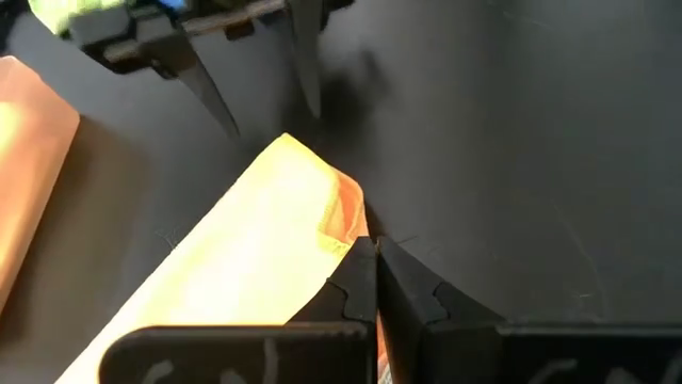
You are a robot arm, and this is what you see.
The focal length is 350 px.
1. how far away is pixel (117, 192) from the camera in this shot
Give it in cm. Roughly is fine.
28 centimeters.
2. Pixel (207, 195) or pixel (458, 187), which one's closer?
Pixel (458, 187).
3. Camera-to-pixel (151, 290) range? Give it in cm. Roughly is fine.
22 centimeters.
4. What's the range from the camera to pixel (433, 26)? Give it in cm. Roughly is fine.
26 centimeters.
5. What's the 3D distance pixel (458, 187) to pixel (271, 193)? Give it in cm. Roughly is fine.
12 centimeters.
6. Please tell me the depth of pixel (271, 193) as seen from the camera. Give it in cm. Roughly is fine.
23 centimeters.
